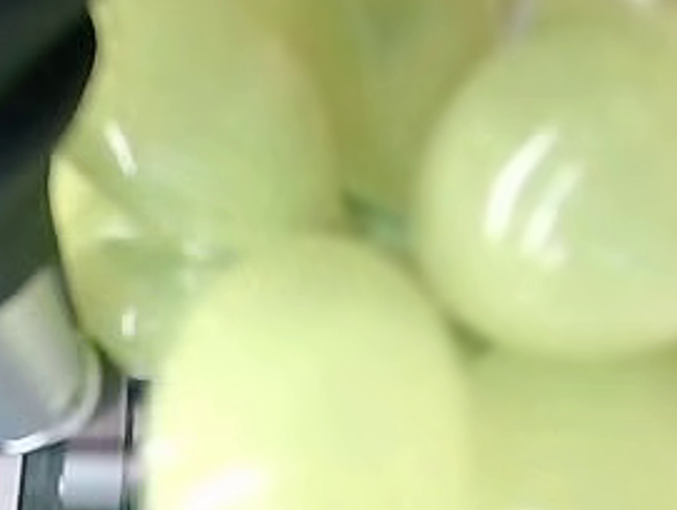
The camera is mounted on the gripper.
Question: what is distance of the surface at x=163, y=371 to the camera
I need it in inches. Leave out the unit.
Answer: 3.4

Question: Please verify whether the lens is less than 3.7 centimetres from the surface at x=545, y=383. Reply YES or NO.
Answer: NO

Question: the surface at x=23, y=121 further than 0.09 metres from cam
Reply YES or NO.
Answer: NO

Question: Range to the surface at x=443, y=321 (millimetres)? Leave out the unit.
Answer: 84

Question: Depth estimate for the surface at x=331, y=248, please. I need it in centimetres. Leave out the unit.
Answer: 8.5

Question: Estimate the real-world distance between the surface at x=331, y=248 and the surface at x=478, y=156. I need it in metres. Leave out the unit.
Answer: 0.017

